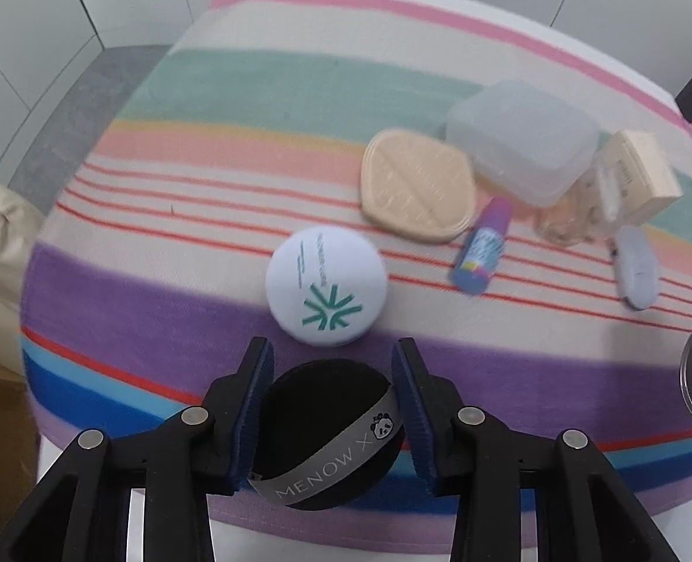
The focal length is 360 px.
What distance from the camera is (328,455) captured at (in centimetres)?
9.2

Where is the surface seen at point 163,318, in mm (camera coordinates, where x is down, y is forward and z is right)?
(20, 163, -91)

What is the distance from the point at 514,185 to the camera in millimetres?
180

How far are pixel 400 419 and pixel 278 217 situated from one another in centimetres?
12.1

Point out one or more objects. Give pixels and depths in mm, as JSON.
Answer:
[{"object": "black puff", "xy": [326, 429], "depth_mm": 96}]

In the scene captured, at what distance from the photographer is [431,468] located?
70 millimetres

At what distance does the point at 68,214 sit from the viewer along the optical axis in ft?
0.571

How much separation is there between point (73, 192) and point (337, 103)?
0.184 m

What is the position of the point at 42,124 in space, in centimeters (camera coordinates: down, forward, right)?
(-47.9, 74.9, -95.5)

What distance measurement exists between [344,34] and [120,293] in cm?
24.7

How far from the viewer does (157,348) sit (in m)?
0.158

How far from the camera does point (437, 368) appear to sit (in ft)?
0.535

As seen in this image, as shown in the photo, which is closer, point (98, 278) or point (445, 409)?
point (445, 409)

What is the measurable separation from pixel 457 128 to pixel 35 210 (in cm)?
26.4

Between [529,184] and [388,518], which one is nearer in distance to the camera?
[388,518]

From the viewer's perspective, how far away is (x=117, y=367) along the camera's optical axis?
153 mm

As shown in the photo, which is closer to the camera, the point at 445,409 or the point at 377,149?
the point at 445,409

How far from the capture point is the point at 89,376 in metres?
0.149
